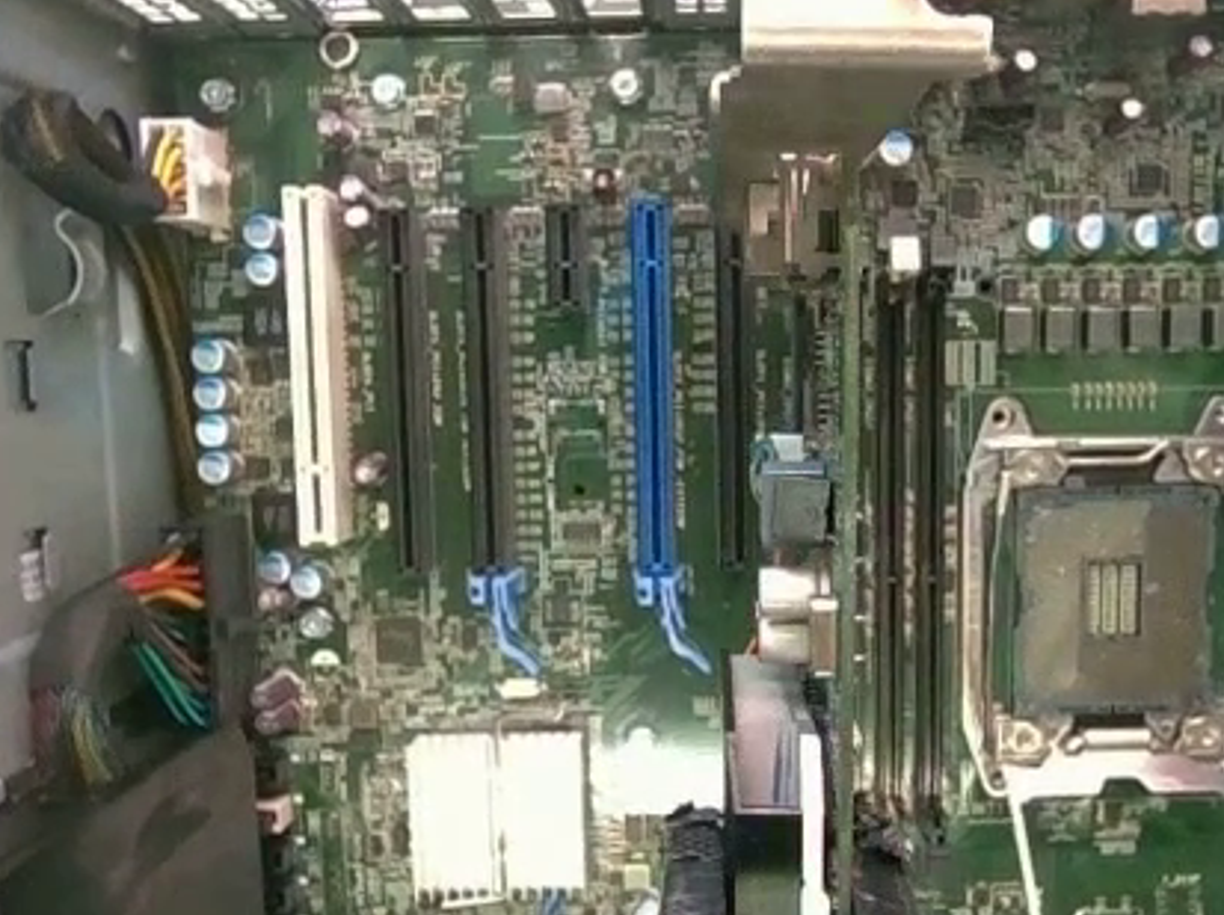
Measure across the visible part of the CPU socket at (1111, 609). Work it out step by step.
Actual size ~ 8.0 cm
Endpoints: (1109, 441), (1113, 757)
Size in the image = sqrt((1113 - 1109)**2 + (757 - 441)**2) = 316 px
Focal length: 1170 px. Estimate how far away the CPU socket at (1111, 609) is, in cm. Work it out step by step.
Depth = focal length * actual size / size in the image = 1170 * 8.0 / 316 = 29.6 cm
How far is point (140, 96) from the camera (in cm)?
27.9
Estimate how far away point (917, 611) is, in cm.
29.7
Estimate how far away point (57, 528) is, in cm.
24.5
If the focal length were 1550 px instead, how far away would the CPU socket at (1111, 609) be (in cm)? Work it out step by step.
Depth = focal length * actual size / size in the image = 1550 * 8.0 / 316 = 39.2 cm
